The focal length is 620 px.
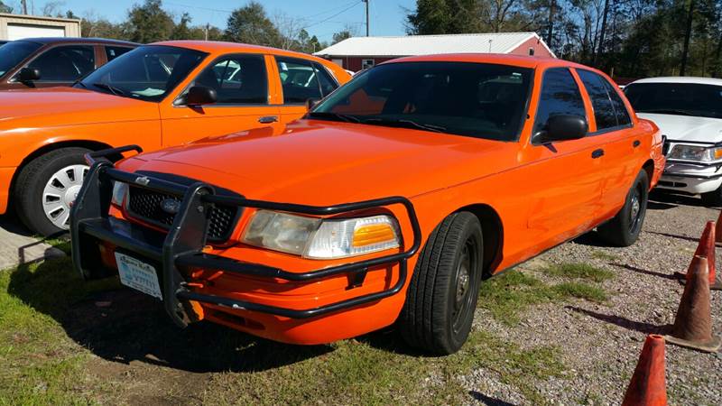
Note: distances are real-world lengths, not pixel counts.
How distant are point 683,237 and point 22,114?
633cm

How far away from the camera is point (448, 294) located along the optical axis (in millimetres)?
3109

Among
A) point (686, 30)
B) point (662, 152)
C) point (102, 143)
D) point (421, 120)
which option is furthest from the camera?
point (686, 30)

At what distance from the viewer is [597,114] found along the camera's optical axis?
16.1 ft

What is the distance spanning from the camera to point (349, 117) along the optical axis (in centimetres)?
427

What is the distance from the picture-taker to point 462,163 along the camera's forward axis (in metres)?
3.33

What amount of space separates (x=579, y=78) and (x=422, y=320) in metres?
2.75

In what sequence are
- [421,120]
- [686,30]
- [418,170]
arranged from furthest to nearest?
[686,30]
[421,120]
[418,170]

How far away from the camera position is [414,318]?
3123 millimetres

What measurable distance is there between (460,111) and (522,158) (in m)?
0.54

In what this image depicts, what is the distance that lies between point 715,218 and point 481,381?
6.11 metres

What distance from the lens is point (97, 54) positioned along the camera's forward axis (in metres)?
7.72

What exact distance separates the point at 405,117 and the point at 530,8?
68.7m

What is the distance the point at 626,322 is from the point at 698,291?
20.6 inches

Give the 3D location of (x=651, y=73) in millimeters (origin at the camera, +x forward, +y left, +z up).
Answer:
(56125, -26094, 11647)

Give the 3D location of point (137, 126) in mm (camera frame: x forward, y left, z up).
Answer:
(5227, 1871, 639)

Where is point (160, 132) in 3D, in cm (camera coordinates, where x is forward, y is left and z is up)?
(535, 172, 61)

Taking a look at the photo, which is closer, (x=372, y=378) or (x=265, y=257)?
(x=265, y=257)

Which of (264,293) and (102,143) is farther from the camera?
(102,143)

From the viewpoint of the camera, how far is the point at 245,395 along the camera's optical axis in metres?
2.96

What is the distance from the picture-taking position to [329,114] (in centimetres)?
442

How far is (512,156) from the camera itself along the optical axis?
3676 millimetres
